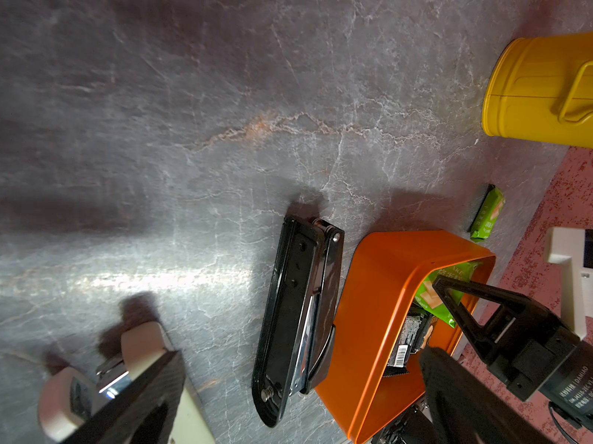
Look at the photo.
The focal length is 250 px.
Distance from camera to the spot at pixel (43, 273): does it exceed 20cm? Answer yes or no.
No
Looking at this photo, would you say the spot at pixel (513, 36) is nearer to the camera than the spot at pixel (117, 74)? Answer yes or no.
No
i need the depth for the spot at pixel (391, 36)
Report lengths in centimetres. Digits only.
16.2
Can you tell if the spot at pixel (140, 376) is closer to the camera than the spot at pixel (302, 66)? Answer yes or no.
Yes
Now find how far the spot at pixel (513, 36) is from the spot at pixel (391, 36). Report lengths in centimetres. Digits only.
18.8
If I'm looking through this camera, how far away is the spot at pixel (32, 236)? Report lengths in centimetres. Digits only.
10.1
